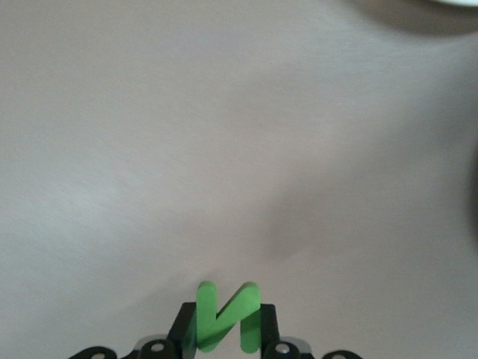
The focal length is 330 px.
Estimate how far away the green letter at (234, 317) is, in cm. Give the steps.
True span ≈ 2.8 cm
Opposite edges: (196, 317), (260, 317)
Span in the image = 260 - 196 = 64 px
Distance = focal length × true span / span in the image = 330 × 2.8 / 64 = 14.4 cm
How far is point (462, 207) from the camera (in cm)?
21.9
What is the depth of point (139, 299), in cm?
22.7
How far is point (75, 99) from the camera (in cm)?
20.2
